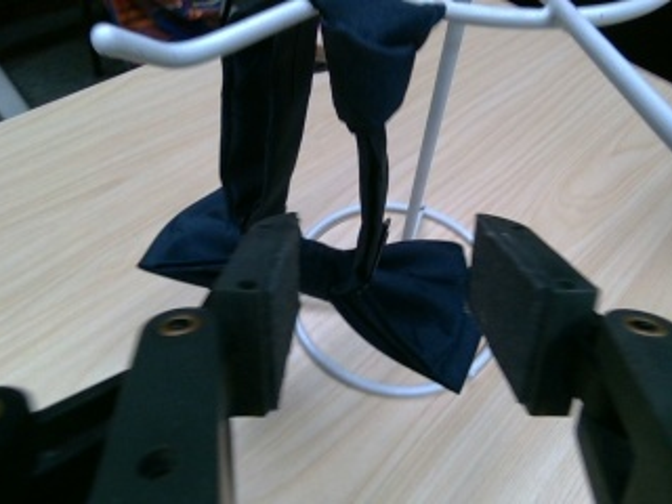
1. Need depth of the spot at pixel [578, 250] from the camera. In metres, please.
0.309 m.
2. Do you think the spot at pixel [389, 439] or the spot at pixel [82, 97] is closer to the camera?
The spot at pixel [389, 439].
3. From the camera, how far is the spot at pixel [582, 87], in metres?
0.421 m.
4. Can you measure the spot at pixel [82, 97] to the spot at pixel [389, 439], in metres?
0.360 m.
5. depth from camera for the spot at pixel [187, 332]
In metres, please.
0.072 m.
